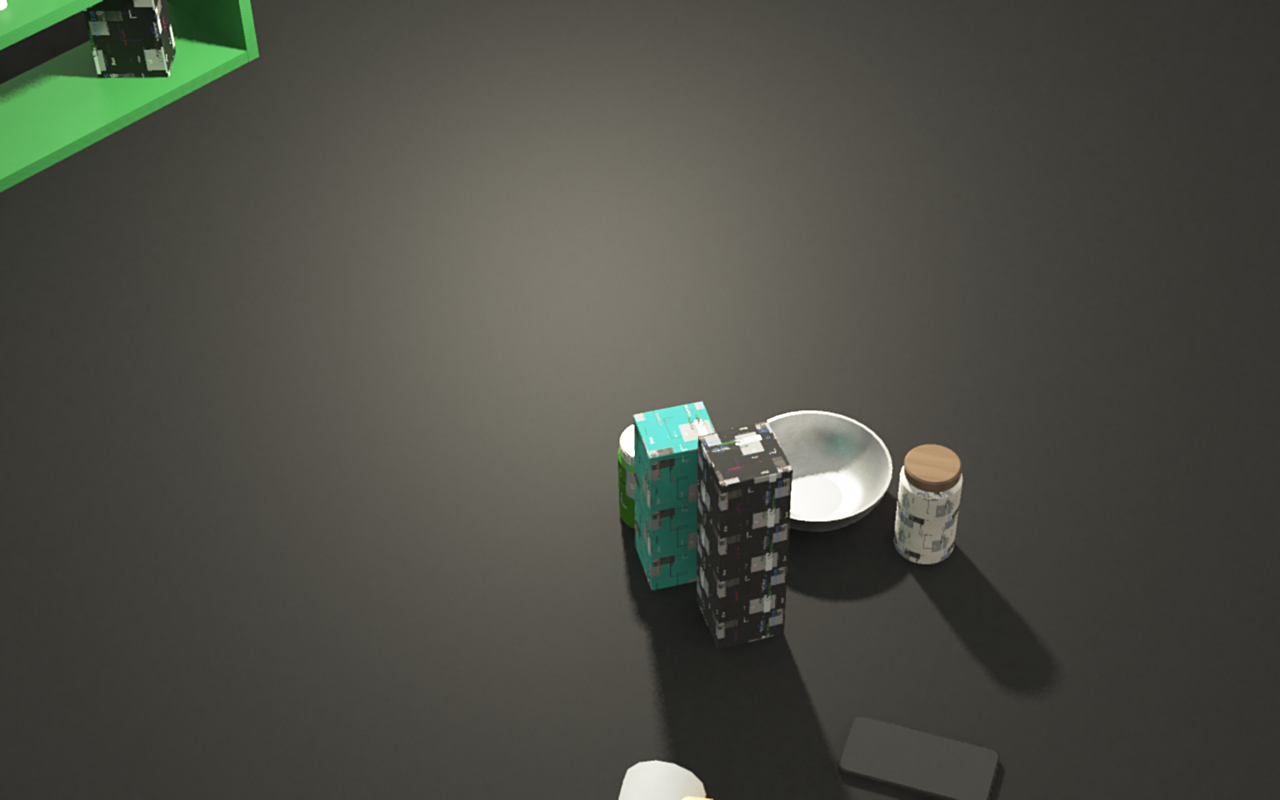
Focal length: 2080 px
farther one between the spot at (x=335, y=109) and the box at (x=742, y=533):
The spot at (x=335, y=109)
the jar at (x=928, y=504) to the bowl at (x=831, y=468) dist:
0.18 meters
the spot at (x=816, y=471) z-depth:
2.25 meters
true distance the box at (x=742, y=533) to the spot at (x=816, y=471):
0.30 meters
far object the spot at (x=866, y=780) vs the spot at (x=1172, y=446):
The spot at (x=1172, y=446)
